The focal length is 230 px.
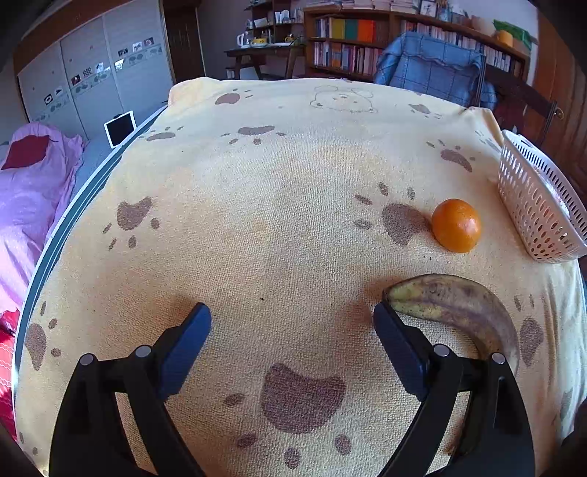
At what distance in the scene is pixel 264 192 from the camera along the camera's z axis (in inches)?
6.89

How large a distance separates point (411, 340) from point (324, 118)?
0.257 meters

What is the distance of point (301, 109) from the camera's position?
26.8 cm

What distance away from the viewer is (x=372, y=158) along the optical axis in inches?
7.83

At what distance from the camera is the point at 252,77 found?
7.652ft

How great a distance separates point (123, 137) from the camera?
0.879 metres

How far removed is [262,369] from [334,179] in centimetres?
15.1

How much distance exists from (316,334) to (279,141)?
18.0 centimetres

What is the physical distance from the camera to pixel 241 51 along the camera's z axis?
1653 mm

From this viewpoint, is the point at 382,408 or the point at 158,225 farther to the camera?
the point at 158,225

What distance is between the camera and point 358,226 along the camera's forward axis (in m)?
0.156

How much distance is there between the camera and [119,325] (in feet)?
0.371

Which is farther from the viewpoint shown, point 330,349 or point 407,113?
point 407,113

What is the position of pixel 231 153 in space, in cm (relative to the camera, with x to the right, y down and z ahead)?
(-5.9, -8.6, 20.3)

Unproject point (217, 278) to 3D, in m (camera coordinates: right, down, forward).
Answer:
(-0.046, 0.023, 0.136)

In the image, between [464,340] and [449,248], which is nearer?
[464,340]

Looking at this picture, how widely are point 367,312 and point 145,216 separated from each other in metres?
0.190

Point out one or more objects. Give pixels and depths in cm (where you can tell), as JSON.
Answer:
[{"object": "loose orange", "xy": [456, 225], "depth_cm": 12.2}, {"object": "white basket", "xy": [536, 206]}, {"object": "brown-spotted banana", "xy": [459, 308], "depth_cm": 9.3}, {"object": "yellow paw-print towel", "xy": [257, 220], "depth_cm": 16.0}]
